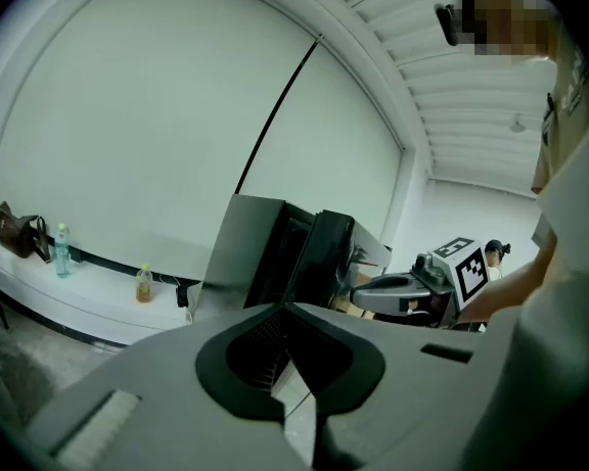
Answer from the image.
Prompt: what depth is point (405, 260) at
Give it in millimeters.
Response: Estimated at 2147 mm.

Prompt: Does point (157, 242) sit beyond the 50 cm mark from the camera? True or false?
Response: True.

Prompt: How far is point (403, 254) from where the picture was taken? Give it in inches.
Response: That's 81.3 in.

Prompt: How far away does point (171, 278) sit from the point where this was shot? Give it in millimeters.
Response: 765 mm from the camera.

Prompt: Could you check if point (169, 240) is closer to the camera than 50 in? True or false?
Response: True.

